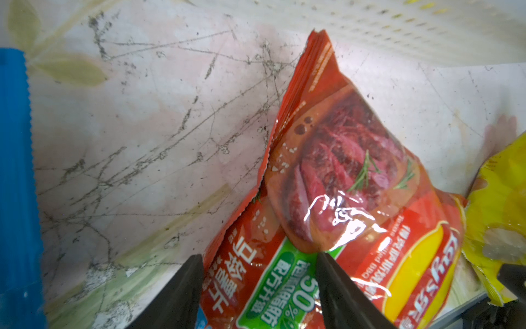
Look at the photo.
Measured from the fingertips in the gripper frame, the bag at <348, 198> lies 1.8 inches to the right, 1.2 inches up and 0.6 inches forward.
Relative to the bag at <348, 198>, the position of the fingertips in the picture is lower.
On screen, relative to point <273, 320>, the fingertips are higher.
